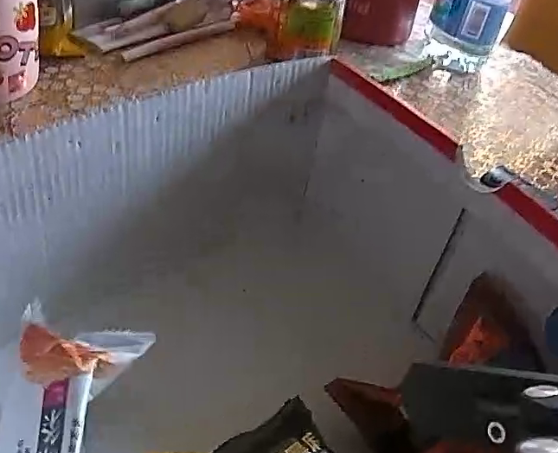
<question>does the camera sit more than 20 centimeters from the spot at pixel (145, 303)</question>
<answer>Yes.</answer>
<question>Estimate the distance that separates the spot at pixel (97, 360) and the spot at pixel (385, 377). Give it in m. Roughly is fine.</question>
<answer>0.15 meters.</answer>
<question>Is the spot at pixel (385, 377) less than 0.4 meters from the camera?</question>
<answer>Yes.</answer>
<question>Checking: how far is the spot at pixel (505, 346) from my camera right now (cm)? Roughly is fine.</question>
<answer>26 centimeters.</answer>
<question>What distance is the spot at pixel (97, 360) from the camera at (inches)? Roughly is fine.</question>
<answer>9 inches.</answer>
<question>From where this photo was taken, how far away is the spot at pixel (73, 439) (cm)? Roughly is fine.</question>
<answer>21 centimeters.</answer>
